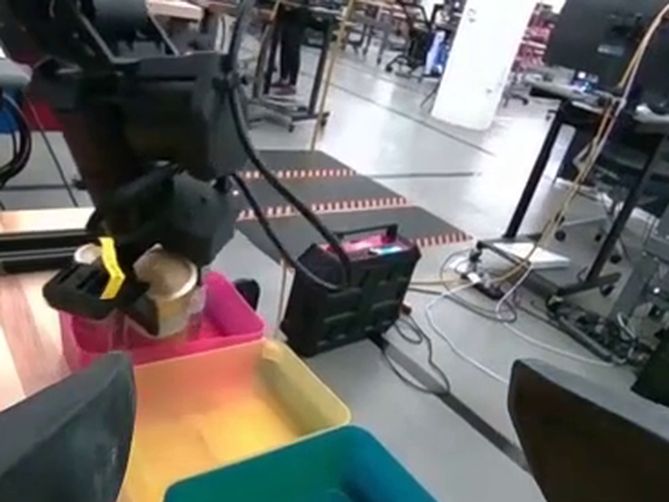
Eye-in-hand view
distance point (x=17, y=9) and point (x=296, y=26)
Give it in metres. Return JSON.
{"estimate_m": 5.3}
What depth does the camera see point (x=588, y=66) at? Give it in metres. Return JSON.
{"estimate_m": 3.2}
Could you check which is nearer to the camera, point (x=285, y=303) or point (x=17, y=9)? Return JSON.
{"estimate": "point (x=17, y=9)"}
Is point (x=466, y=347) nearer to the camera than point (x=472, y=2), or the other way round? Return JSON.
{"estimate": "point (x=466, y=347)"}
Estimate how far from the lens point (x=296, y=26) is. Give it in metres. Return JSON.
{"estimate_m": 5.4}
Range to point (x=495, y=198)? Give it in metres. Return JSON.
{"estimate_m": 5.2}
